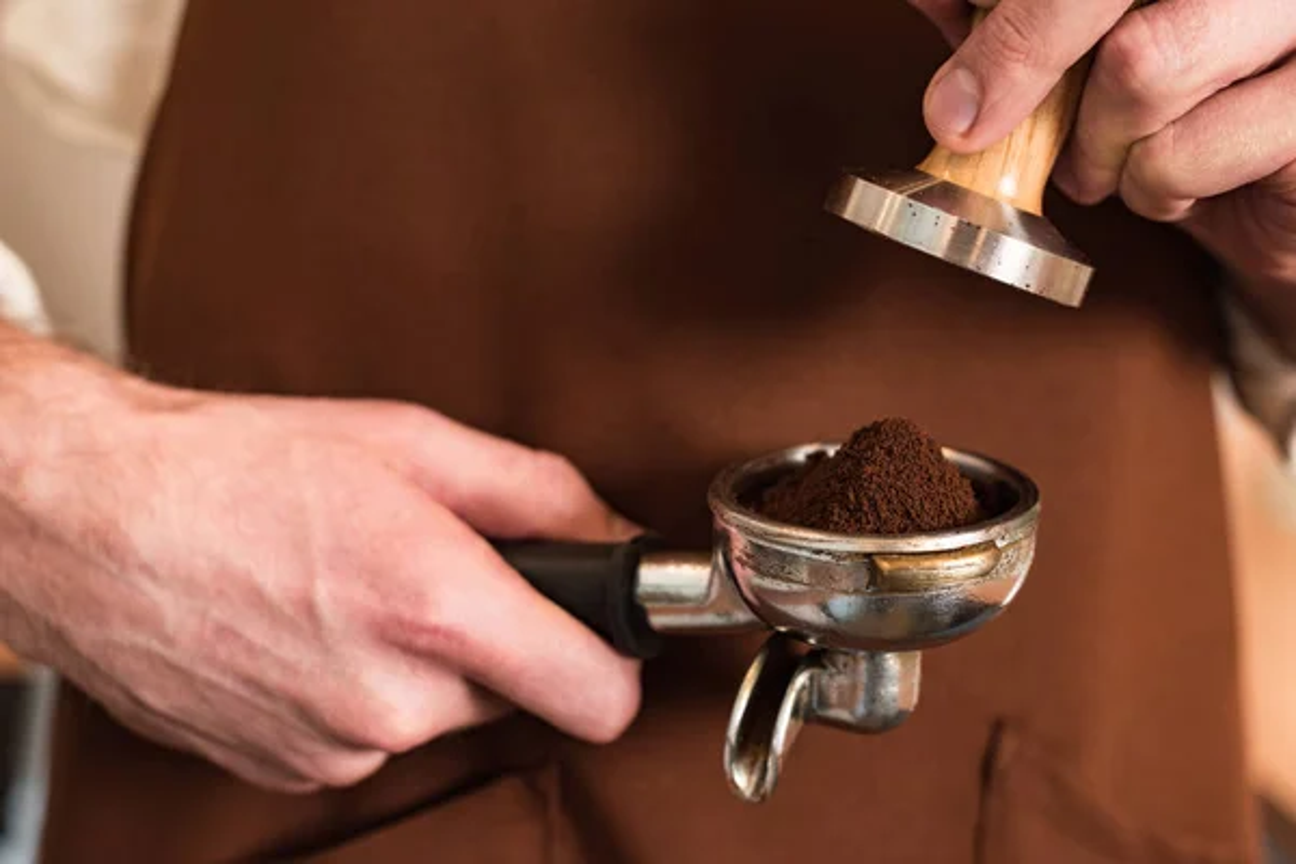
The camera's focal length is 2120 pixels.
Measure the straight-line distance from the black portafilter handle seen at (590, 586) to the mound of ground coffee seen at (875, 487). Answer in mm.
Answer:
106 millimetres
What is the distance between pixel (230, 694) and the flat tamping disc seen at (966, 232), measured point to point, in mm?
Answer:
226 millimetres
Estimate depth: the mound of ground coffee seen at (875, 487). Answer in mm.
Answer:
436 millimetres
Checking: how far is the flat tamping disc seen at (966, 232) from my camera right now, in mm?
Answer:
431 millimetres
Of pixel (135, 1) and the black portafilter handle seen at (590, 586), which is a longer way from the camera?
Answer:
pixel (135, 1)
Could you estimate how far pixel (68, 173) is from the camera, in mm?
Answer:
696 millimetres
